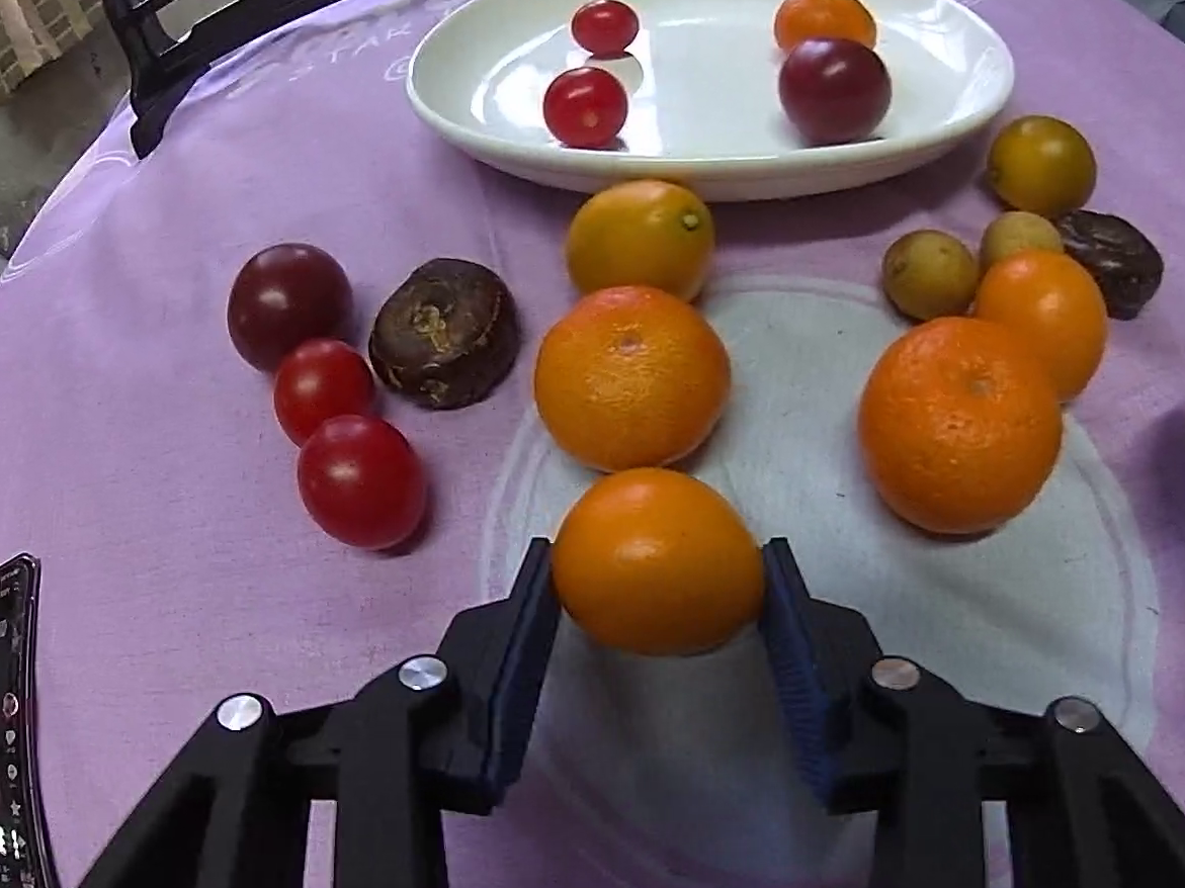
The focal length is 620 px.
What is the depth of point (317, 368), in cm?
14.3
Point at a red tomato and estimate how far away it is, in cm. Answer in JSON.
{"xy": [359, 474], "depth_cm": 12.4}
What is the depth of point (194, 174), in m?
0.264
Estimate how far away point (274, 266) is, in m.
0.152
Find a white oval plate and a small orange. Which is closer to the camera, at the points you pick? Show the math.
White oval plate: at (707, 123), depth ≈ 21.6 cm
Small orange: at (635, 374), depth ≈ 12.5 cm
Depths: 12.5 < 21.6
Answer: small orange
